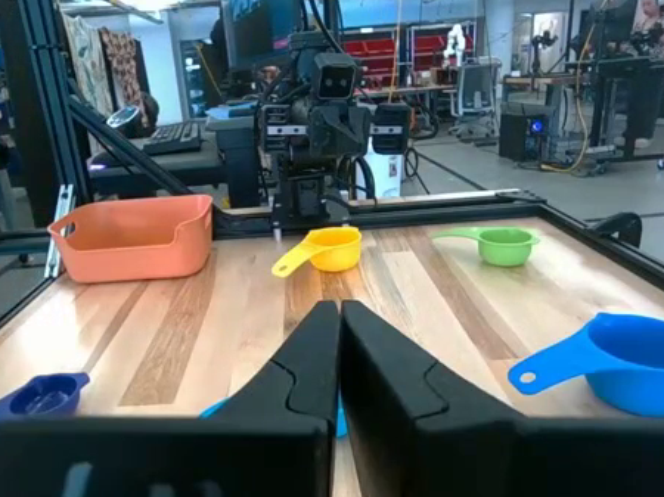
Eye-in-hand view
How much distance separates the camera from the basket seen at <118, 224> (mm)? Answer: About 724 millimeters from the camera.
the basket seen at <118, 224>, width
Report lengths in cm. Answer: The basket seen at <118, 224>: about 20 centimeters.
